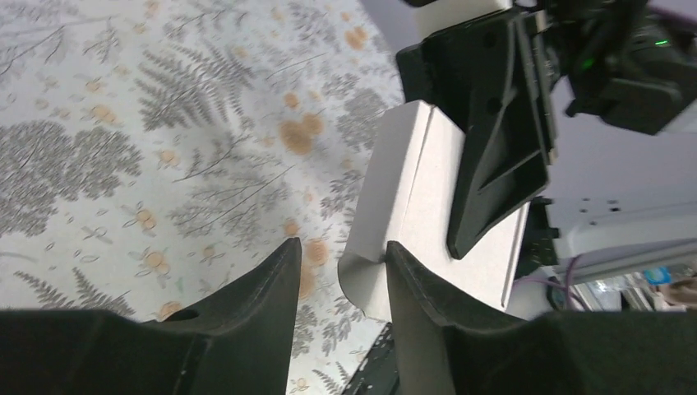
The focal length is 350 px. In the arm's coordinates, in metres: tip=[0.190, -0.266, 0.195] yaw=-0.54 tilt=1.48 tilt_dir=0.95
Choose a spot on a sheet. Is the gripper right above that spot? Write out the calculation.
Sheet: pixel (192, 109)
Spot straight below the gripper: (194, 327)
Offset right in the image ≈ -0.052 m
Offset up in the image ≈ 0.201 m
Image right, in the arm's axes = (cos(yaw), sin(yaw)) = (cos(-0.54), sin(-0.54)) = (0.858, -0.514)
Image up, in the arm's axes = (-sin(yaw), cos(yaw)) = (0.514, 0.858)
Move = offset right * image right + offset up * image up = -0.052 * (0.858, -0.514) + 0.201 * (0.514, 0.858) = (0.059, 0.199) m
Goal = tip + move = (0.190, -0.266) + (0.059, 0.199) = (0.249, -0.067) m
Distance to move = sqrt(0.059^2 + 0.199^2) = 0.208 m
Lined up (within 0.02 m)? 0.208 >= 0.02, so no
